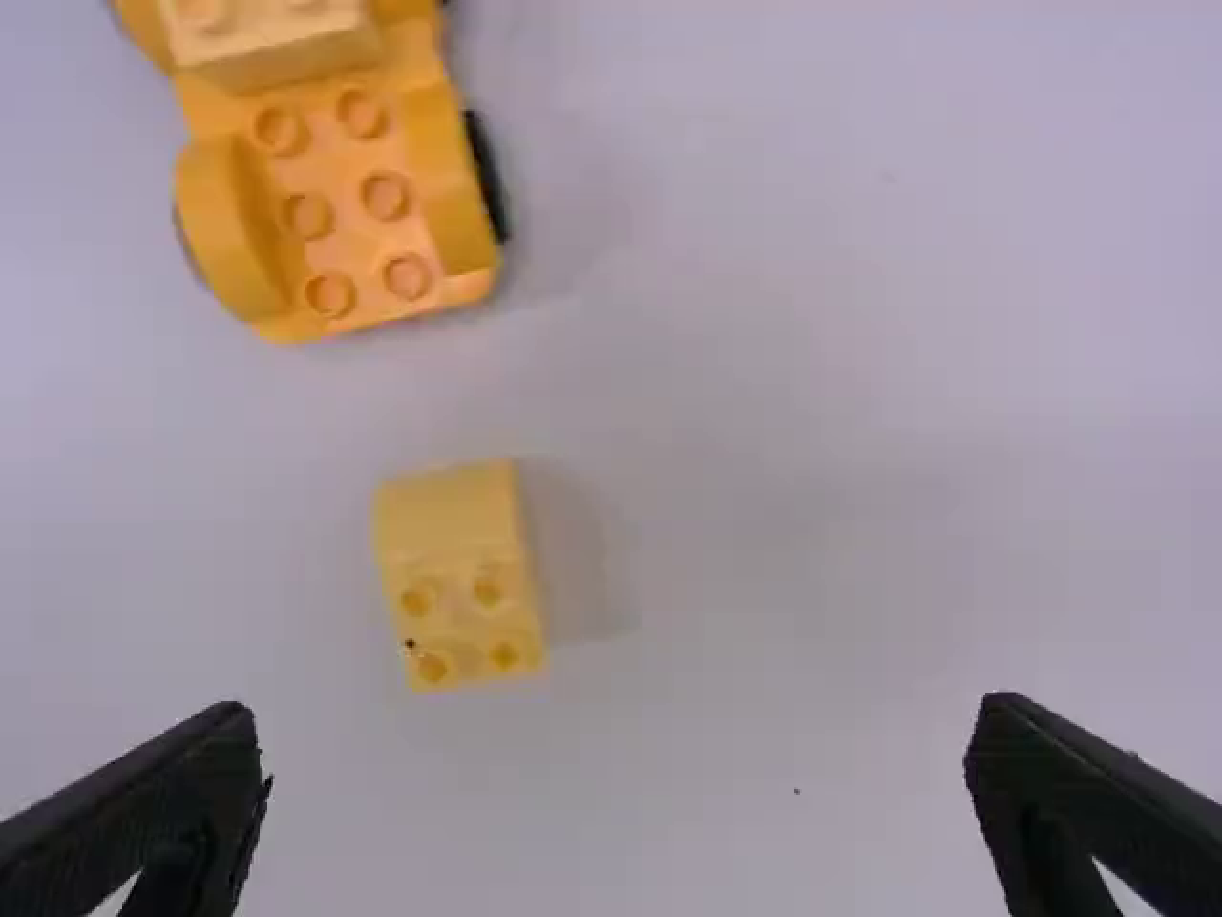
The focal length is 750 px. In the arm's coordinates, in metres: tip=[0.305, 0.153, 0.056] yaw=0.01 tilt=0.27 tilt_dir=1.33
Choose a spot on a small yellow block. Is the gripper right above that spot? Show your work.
Small yellow block: pixel (463, 575)
Spot straight below the gripper: (593, 535)
Offset right in the image ≈ -0.028 m
Offset up in the image ≈ -0.001 m
Image right, in the arm's axes = (cos(yaw), sin(yaw)) = (cos(0.01), sin(0.01)) = (1.000, 0.010)
Image up, in the arm's axes = (-sin(yaw), cos(yaw)) = (-0.010, 1.000)
Move = offset right · image right + offset up · image up = -0.028 · (1.000, 0.010) + (-0.001) · (-0.010, 1.000) = (-0.028, -0.001) m
Target = tip + move = (0.305, 0.153) + (-0.028, -0.001) = (0.277, 0.152) m
Distance to move = √((-0.028)² + (-0.001)²) = 0.028 m
Lined up (within 0.02 m)? 0.028 ≥ 0.02, so no
